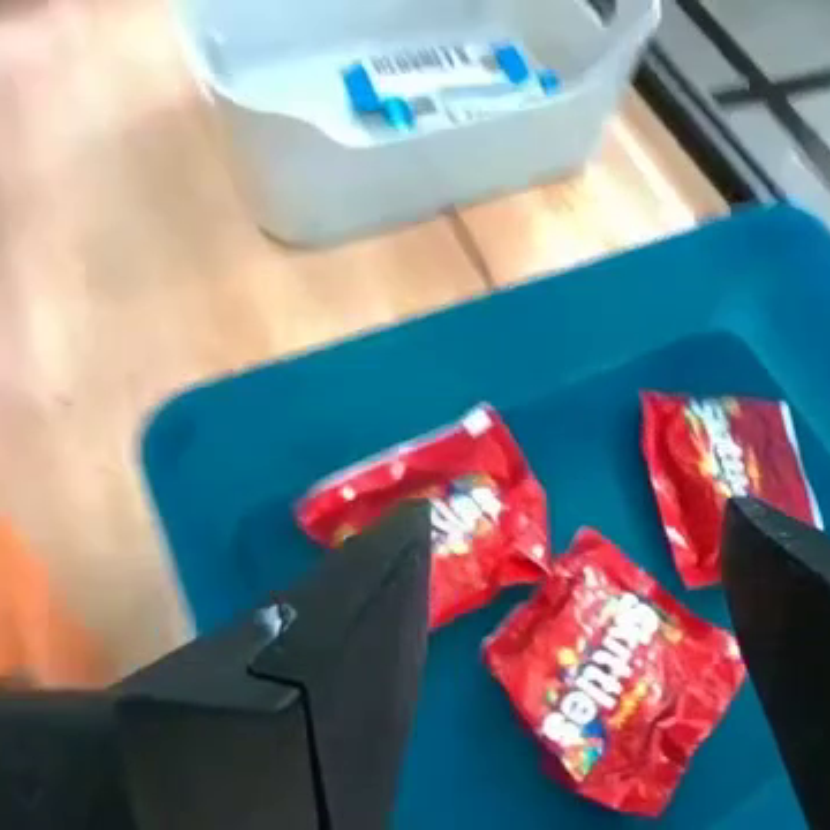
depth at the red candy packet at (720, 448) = 29.3cm
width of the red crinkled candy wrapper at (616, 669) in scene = 7.1cm
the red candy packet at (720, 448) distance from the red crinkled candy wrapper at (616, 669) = 9.7cm
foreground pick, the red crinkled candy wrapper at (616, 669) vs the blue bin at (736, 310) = the red crinkled candy wrapper
